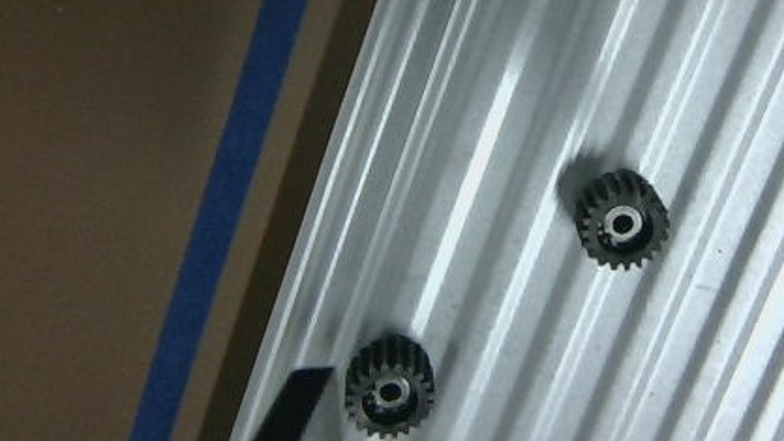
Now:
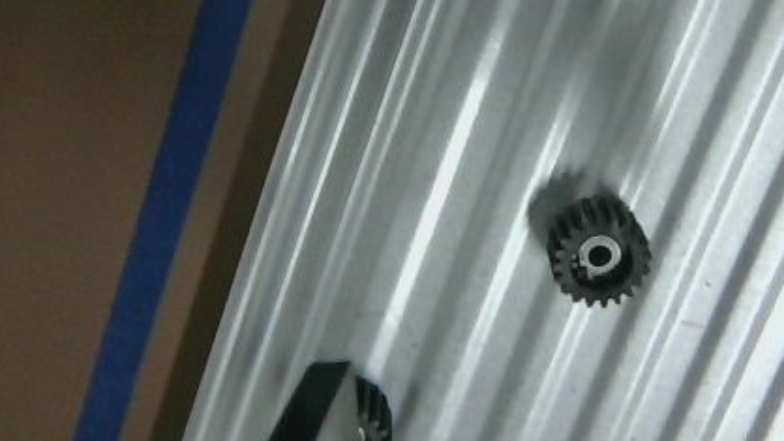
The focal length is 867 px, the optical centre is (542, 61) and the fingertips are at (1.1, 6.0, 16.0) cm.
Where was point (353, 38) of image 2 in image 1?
[401, 29]
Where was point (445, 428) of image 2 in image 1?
[481, 383]
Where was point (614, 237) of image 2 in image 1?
[636, 207]
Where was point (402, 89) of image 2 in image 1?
[444, 74]
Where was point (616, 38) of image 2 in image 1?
[637, 27]
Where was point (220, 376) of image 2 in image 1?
[280, 334]
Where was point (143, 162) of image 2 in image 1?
[210, 139]
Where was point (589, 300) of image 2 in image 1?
[613, 264]
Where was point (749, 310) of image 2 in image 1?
[757, 275]
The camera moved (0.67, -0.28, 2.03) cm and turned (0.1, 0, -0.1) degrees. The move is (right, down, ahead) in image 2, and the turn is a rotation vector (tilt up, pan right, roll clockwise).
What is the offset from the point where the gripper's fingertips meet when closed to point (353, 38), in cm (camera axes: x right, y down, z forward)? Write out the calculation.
In image 1: (401, 29)
Lens distortion: small
With the camera's turn undone = (401, 29) rotated by (-0.1, 0, 0.1) degrees = (401, 30)
Parallax in x = 401 - 353 = 48 px
Pixels from centre = 401 - 542 = -141 px
Depth = (focal length · move right - pixels from centre · move ahead) / parallax = (867 · 0.67 - (-141) · 2.03) / 48 = (580.89 - (-286.23)) / 48 = 867.12 / 48 = 18.1 cm
Right of the camera = (x - centre x) · depth / focal length = (353 - 542) · 18.1 / 867 = -3.9 cm
Down from the camera = (y - centre y) · depth / focal length = (38 - 61) · 18.1 / 867 = -0.5 cm
Offset = (right, down, depth) - fingertips = (-3.9, -0.5, 18.1) - (1.1, 6.0, 16.0) = (-5.0, -6.5, 2.1) cm
Is that point where the fingertips would close? no
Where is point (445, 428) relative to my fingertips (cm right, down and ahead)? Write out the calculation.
In image 1: (481, 383)
Lens distortion: small
With the camera's turn undone = (481, 383) rotated by (-0.1, 0, 0.1) degrees = (480, 385)
Parallax in y = 385 - 428 = -43 px
Pixels from centre = 385 - 61 = 324 px
Depth = (focal length · move down - pixels from centre · move ahead) / parallax = (867 · (-0.28) - 324 · 2.03) / (-43) = (-242.76 - 657.72) / (-43) = -900.48 / (-43) = 20.9 cm
Right of the camera = (x - centre x) · depth / focal length = (445 - 542) · 20.9 / 867 = -2.3 cm
Down from the camera = (y - centre y) · depth / focal length = (428 - 61) · 20.9 / 867 = 8.8 cm
Offset = (right, down, depth) - fingertips = (-2.3, 8.8, 20.9) - (1.1, 6.0, 16.0) = (-3.4, 2.8, 4.9) cm
Is that point where the fingertips would close? no
